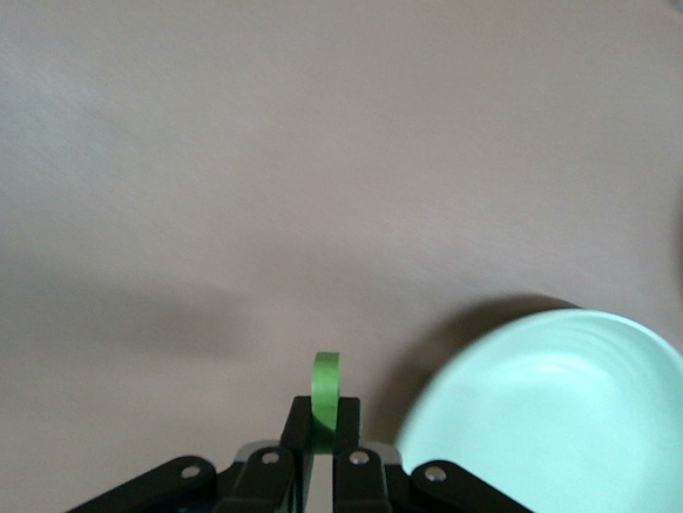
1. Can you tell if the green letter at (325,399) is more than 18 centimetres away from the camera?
no
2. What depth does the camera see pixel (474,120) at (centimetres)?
Somewhere near 23.9 centimetres.
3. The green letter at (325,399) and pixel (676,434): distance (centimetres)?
Around 24.7 centimetres, point to point.
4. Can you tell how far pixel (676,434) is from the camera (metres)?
0.262 metres from the camera.
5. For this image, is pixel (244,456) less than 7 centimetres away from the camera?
no
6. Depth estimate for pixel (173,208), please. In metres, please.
0.221 metres.
